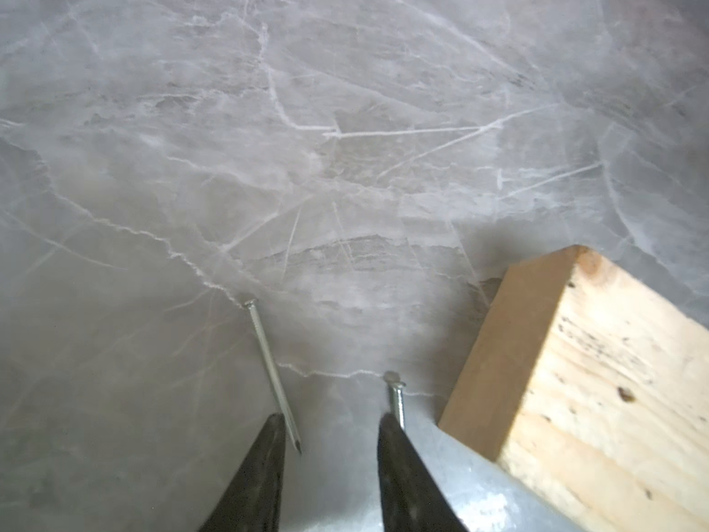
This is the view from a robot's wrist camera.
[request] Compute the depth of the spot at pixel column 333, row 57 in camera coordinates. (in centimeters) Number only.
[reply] 16.1
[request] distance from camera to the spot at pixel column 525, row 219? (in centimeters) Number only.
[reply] 16.4
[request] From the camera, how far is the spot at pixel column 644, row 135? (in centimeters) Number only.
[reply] 19.3
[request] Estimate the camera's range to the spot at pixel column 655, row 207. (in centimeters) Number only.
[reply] 18.3
